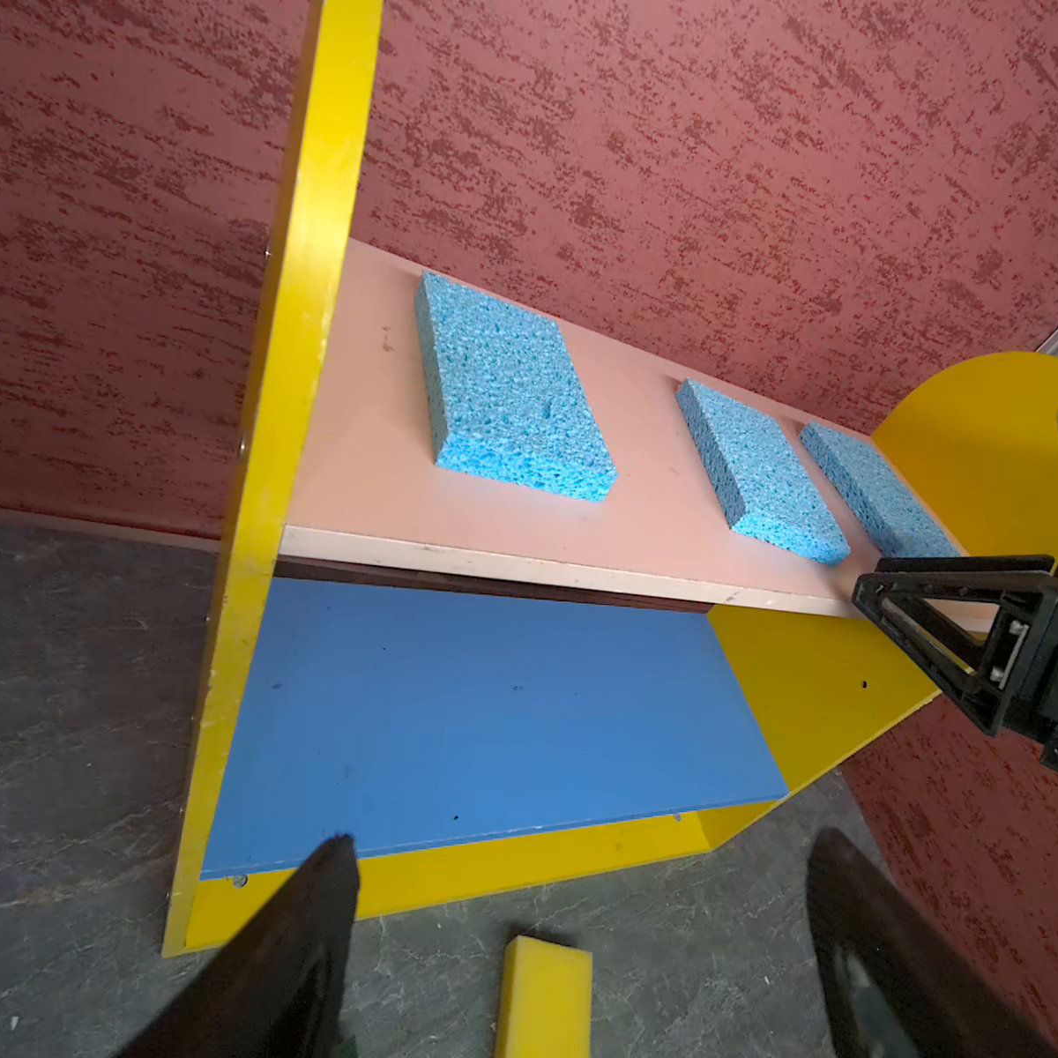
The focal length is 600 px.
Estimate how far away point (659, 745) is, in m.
0.540
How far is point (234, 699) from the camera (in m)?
0.226
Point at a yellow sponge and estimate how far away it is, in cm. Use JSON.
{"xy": [549, 972], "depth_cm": 48.2}
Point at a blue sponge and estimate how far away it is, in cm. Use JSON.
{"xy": [767, 494], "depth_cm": 32.3}
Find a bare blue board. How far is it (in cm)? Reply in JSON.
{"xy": [443, 718], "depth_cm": 45.7}
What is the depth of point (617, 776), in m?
0.498
